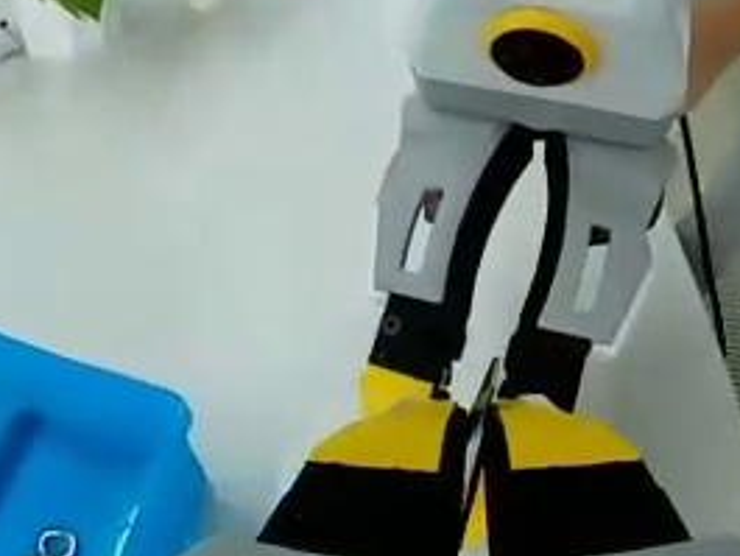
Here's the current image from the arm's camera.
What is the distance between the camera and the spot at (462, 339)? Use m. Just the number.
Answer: 0.171
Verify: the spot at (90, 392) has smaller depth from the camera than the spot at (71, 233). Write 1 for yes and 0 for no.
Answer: 1
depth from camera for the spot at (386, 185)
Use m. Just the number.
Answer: 0.181
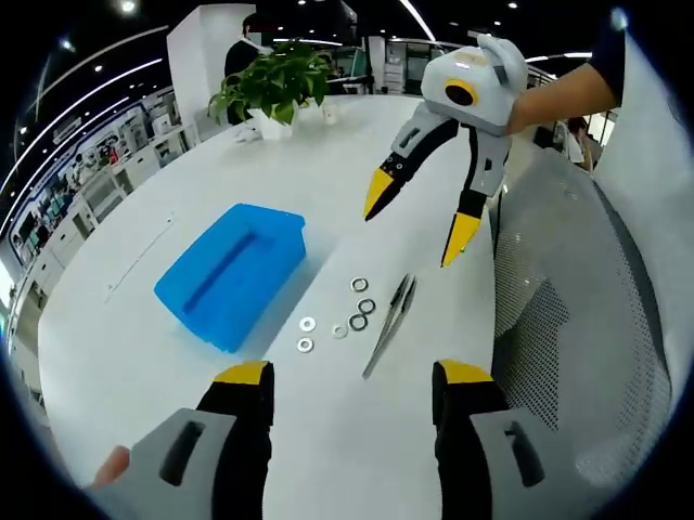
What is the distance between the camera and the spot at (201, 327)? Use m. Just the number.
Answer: 0.209
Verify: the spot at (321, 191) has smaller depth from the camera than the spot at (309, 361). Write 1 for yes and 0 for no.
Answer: 0
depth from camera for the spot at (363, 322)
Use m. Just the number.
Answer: 0.215
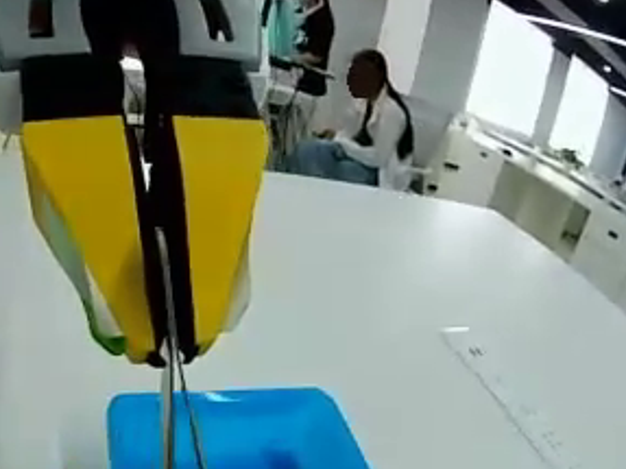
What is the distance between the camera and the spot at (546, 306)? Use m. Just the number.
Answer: 0.639
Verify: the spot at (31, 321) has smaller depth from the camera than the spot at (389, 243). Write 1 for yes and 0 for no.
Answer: 1
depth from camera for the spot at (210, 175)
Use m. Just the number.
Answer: 0.094
